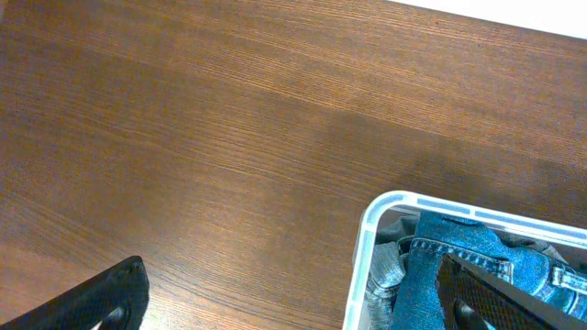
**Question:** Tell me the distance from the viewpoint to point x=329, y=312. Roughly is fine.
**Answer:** approximately 35 cm

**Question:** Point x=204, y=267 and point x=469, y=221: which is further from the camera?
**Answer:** point x=204, y=267

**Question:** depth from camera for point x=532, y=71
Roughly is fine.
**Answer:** approximately 35 cm

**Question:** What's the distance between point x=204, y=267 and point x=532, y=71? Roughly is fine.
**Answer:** approximately 46 cm

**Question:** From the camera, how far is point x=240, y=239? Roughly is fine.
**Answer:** approximately 37 cm

